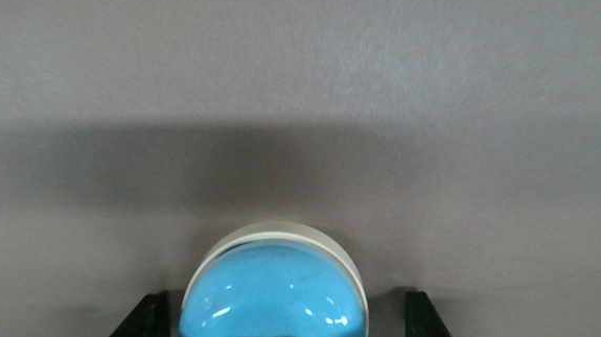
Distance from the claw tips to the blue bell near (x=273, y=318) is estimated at 0.052 m.
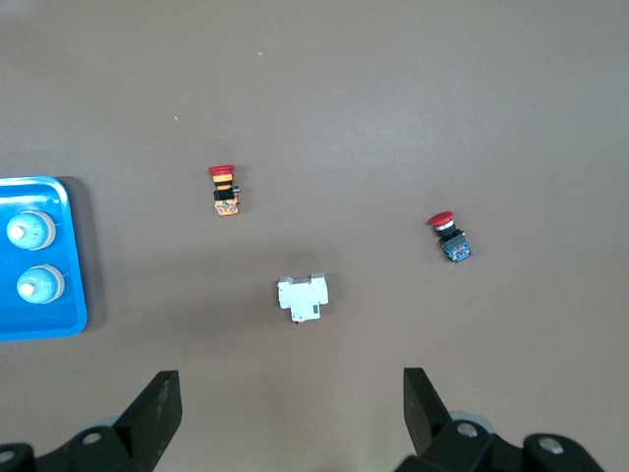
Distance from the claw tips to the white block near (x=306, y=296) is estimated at 0.441 m.
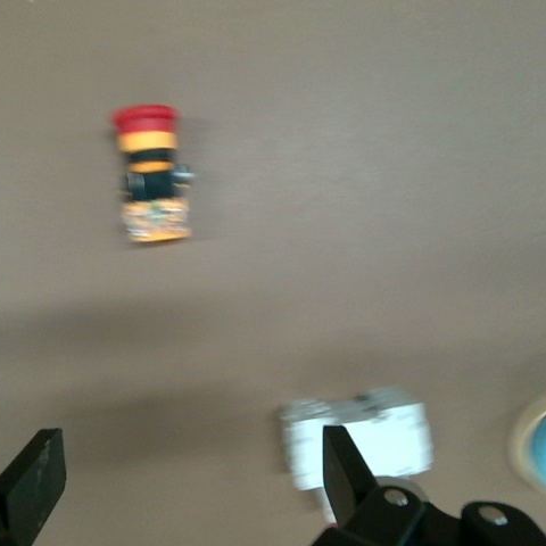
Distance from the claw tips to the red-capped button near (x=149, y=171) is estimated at 0.152 m.
